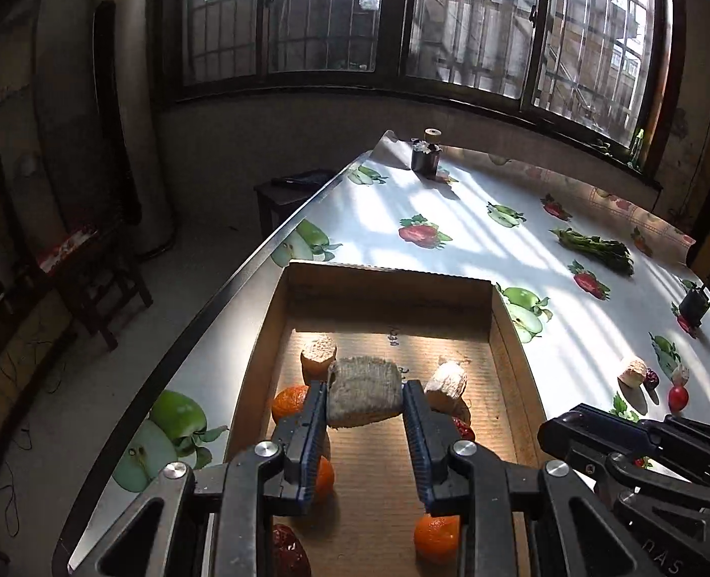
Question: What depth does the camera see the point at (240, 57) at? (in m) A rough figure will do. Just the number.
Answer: 1.3

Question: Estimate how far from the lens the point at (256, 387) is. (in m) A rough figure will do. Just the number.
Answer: 0.2

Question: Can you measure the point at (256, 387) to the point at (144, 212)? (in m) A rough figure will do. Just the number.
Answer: 1.7

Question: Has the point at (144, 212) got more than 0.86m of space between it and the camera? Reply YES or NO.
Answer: YES

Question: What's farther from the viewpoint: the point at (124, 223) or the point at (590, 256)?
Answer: point at (124, 223)

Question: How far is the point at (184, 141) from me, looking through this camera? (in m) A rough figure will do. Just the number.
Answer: 1.4

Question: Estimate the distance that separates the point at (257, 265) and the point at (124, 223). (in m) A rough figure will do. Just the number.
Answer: 1.7

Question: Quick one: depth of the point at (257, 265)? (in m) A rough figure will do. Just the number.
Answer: 0.3

